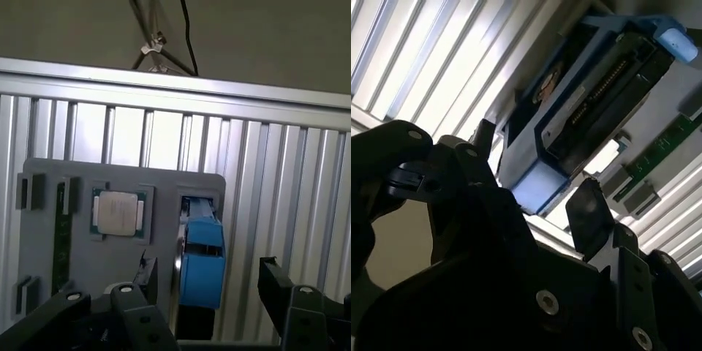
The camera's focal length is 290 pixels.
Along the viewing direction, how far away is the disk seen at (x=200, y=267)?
14 cm
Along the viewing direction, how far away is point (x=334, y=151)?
29 cm
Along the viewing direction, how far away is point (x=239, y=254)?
30 cm
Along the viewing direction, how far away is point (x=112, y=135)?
30 cm
